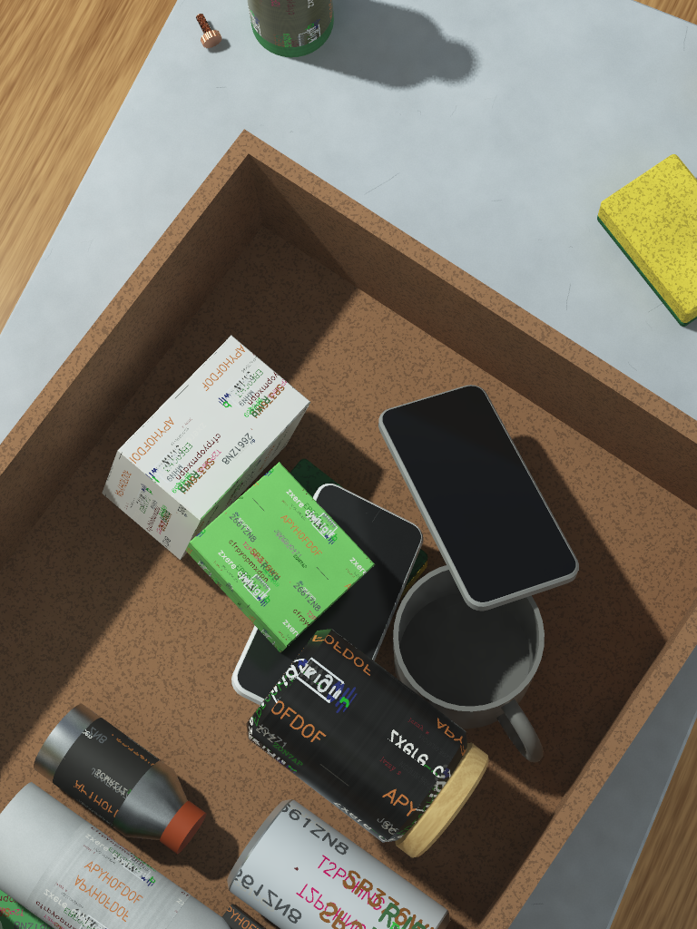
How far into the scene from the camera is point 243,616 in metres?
1.172

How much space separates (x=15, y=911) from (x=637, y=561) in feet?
1.453

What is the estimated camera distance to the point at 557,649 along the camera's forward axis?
1.161m

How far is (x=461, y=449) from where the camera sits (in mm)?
1122

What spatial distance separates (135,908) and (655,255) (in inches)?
20.85

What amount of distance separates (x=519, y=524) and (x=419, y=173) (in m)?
0.287

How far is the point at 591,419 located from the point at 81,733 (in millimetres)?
371

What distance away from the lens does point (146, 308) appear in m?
1.131

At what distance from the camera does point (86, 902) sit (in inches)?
40.87

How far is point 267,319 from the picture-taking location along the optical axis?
122.2 centimetres

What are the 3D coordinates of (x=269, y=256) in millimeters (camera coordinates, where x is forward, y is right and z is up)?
(1234, -53, 140)

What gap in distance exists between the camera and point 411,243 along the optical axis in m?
1.108

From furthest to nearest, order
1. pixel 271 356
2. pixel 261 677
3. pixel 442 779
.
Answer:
pixel 271 356 → pixel 261 677 → pixel 442 779

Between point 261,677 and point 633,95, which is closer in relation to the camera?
point 261,677

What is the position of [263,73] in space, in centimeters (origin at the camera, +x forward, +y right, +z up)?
(127.1, -5.9, 27.1)

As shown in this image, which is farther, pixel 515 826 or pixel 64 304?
pixel 64 304

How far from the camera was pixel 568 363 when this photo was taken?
42.94 inches
